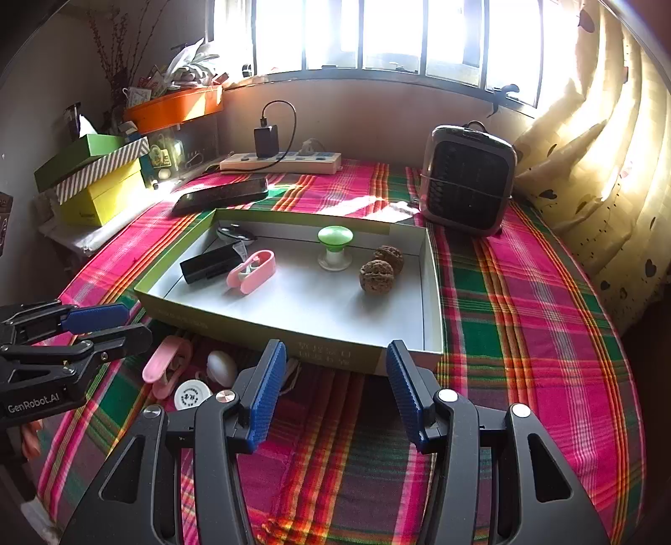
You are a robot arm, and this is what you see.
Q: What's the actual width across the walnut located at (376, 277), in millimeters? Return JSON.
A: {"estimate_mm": 29}
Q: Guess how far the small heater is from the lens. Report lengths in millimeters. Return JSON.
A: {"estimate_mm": 253}
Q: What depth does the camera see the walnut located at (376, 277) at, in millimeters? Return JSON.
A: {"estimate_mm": 205}
